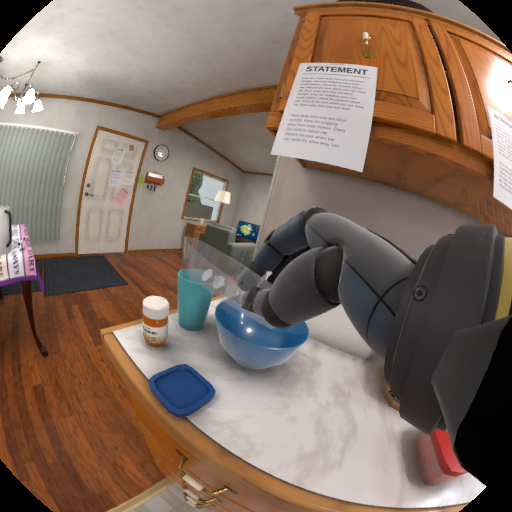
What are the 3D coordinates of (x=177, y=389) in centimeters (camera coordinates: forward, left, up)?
(19.1, 9.7, -16.5)

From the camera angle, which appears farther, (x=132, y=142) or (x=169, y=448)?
(x=132, y=142)

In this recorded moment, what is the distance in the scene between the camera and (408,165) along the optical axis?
35.0cm

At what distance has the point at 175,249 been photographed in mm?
4171

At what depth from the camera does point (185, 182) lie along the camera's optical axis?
3.813 meters

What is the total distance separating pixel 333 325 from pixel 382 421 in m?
0.222

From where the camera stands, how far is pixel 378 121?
28.2cm

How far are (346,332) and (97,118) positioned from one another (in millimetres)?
3753

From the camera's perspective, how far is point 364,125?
0.287m

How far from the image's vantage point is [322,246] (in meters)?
0.083

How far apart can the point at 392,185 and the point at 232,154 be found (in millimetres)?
4381

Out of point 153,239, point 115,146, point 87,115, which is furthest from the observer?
point 153,239

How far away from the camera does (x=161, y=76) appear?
4.590ft

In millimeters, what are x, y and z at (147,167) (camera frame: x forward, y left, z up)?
(2951, 1969, 1606)

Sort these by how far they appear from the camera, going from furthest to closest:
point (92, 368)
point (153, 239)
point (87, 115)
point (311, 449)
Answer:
point (153, 239)
point (87, 115)
point (92, 368)
point (311, 449)

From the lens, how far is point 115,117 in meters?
2.029

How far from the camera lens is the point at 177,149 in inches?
130.92

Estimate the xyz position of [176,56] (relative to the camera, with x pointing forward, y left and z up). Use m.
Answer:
(1.063, 0.755, 1.896)

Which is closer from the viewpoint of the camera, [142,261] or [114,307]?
[114,307]

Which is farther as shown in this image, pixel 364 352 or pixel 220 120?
pixel 220 120

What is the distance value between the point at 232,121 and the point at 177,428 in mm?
3466

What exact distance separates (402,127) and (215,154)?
15.339ft

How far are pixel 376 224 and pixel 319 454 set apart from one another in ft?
2.097
